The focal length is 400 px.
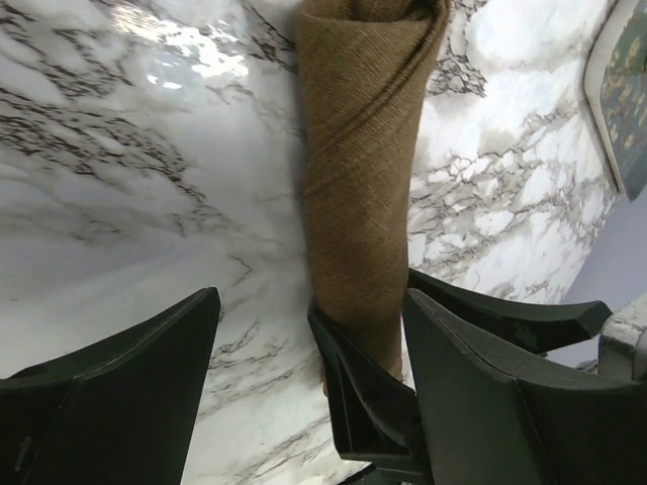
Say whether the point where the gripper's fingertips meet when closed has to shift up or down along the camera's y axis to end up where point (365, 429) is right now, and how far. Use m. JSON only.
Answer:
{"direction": "down", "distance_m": 0.073}

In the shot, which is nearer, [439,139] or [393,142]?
[393,142]

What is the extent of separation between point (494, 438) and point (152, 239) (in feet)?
0.446

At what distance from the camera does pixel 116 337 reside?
0.095 metres

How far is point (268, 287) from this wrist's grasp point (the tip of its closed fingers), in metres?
0.065

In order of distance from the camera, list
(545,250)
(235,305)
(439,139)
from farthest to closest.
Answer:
(545,250), (439,139), (235,305)

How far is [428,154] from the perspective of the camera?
249mm

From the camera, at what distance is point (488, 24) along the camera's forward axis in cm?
23.2

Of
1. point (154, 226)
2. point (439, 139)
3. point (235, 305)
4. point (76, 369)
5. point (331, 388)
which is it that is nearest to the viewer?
point (76, 369)

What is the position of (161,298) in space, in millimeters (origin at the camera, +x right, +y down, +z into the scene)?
(-71, 22, 170)

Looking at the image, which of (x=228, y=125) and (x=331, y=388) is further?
(x=331, y=388)

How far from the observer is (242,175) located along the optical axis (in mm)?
169

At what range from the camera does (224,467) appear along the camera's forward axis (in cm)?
25.7

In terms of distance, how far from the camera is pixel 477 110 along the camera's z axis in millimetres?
265

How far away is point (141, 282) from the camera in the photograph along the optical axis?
0.526 ft

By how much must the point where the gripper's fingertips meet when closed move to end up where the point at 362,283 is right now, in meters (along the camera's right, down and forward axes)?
(0.025, 0.000, 0.056)

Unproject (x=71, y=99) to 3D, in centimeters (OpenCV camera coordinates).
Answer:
(-7.7, -4.5, 11.9)

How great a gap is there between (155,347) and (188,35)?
4.03 inches

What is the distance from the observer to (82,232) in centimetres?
13.8

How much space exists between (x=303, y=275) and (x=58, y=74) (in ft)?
0.470

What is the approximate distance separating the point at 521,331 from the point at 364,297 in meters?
0.078

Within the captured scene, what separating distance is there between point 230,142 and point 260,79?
1.08 inches

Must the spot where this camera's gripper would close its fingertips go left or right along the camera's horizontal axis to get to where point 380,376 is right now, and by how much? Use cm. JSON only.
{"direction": "right", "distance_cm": 3.1}

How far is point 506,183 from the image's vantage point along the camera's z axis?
1.129 feet

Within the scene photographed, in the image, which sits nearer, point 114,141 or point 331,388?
point 114,141

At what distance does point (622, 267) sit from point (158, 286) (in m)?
0.765

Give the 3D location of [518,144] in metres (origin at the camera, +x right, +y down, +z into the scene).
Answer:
(0.159, -0.085, 0.326)
